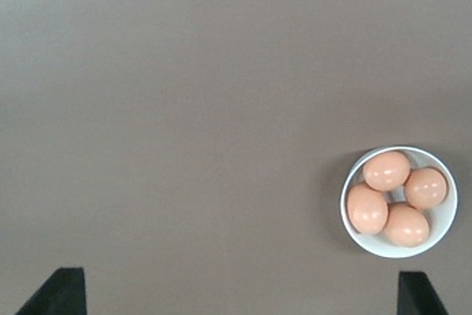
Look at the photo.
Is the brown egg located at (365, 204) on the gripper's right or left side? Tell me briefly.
right
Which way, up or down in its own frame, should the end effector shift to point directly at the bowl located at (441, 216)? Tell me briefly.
The gripper should go down.
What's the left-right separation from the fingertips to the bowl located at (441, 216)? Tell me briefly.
Roughly 17.7cm right.
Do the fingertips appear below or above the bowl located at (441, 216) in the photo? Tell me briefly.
In the photo, the fingertips are below the bowl located at (441, 216).
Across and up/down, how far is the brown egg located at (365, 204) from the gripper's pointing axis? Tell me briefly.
Move 9.8cm right and 9.8cm down.
